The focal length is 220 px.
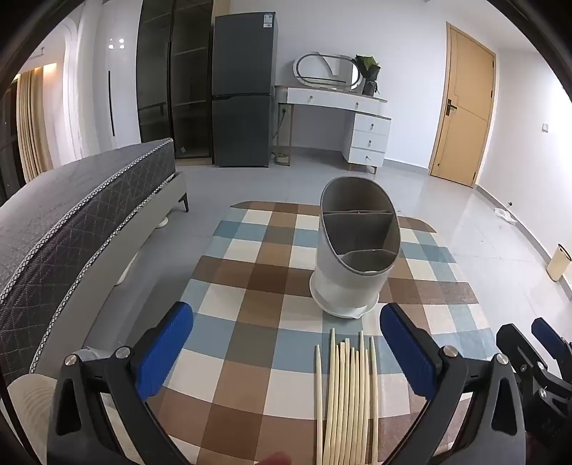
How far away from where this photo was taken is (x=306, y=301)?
334mm

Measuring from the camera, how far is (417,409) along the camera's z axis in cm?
18.7

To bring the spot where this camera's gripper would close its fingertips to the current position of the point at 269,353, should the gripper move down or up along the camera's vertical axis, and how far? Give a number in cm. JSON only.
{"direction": "down", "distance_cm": 10.8}

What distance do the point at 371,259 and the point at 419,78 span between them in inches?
99.63

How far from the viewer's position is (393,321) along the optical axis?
3.53 inches

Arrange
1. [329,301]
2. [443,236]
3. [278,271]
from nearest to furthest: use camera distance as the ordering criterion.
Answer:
[329,301] < [278,271] < [443,236]

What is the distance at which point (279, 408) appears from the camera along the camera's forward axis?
20.3 centimetres

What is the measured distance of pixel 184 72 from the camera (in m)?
1.29

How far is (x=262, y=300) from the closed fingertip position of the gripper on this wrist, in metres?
0.21

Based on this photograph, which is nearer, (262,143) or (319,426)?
(319,426)

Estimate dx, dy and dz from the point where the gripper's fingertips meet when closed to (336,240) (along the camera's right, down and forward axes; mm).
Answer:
(67, -39, 153)

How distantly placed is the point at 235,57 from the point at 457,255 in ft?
6.64

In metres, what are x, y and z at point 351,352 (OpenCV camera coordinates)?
(0.090, 0.146, 0.264)

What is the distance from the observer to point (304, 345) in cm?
27.5

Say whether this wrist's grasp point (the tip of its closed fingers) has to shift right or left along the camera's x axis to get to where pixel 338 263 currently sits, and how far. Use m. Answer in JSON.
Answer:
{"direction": "right", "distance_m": 0.061}

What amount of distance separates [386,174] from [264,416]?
2235mm

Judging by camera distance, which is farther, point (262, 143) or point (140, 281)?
point (262, 143)

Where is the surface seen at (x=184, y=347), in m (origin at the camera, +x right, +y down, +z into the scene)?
(-0.137, 0.141, 0.255)

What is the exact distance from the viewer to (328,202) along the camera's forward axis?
27.6cm

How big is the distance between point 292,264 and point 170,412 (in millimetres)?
314

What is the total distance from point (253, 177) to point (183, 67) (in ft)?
3.97

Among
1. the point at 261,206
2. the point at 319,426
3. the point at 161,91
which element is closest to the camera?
the point at 319,426

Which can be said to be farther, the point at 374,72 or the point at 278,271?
the point at 374,72

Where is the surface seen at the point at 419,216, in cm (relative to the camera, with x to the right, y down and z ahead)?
(92.8, -18.9, 131.4)

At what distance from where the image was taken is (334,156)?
2135 mm

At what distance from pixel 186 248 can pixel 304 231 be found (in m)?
0.67

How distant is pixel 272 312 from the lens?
0.32 metres
